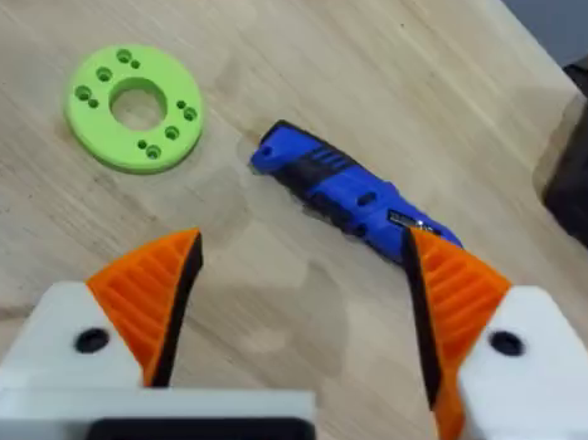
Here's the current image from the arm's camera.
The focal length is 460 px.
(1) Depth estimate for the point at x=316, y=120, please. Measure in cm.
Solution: Maybe 38.4 centimetres.
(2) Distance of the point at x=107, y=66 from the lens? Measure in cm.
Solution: Looks like 30.5 centimetres.
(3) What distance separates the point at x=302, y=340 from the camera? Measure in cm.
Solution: It's roughly 35.6 centimetres from the lens.
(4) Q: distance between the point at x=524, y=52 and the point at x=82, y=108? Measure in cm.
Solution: Looks like 44.0 centimetres.
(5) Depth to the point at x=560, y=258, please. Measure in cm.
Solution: The camera is 47.0 centimetres from the point at x=560, y=258.
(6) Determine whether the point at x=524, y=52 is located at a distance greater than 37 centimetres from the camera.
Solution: Yes.
